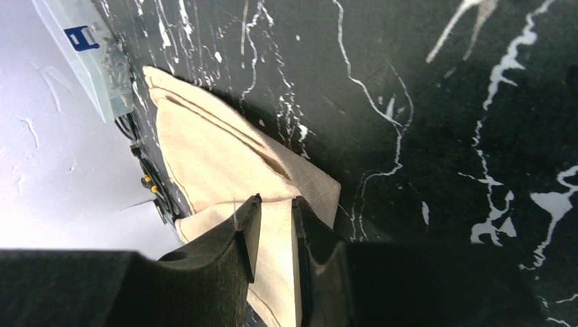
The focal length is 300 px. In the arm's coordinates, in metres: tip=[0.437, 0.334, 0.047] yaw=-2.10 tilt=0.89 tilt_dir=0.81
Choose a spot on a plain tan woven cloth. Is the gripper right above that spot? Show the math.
Plain tan woven cloth: at (227, 163)
Going straight down, the gripper lands at: (297, 187)
Gap right in the picture ≈ -0.089 m
Gap up in the picture ≈ -0.042 m, after correcting for the viewing angle (in raw pixels, the point is above the landing spot)
Picture right, in the arm's axes = (cos(yaw), sin(yaw)) = (cos(-2.10), sin(-2.10)) = (-0.505, -0.863)
Picture up, in the arm's axes = (-sin(yaw), cos(yaw)) = (0.863, -0.505)
Move = gap right * picture right + gap up * picture up = -0.089 * (-0.505, -0.863) + (-0.042) * (0.863, -0.505) = (0.009, 0.098) m
Target = tip + move = (0.437, 0.334) + (0.009, 0.098) = (0.446, 0.432) m
Length of the move = sqrt(0.009^2 + 0.098^2) = 0.098 m
Lined up (within 0.02 m)? 0.098 >= 0.02, so no
